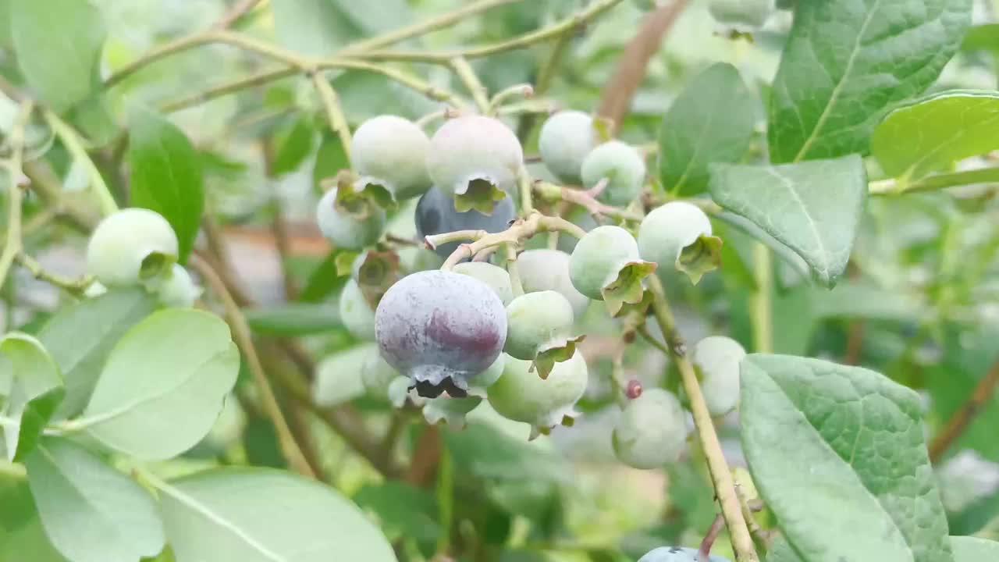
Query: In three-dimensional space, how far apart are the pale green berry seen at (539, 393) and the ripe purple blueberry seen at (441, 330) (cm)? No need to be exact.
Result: 2 cm.
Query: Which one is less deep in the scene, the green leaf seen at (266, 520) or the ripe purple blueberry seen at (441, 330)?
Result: The ripe purple blueberry.
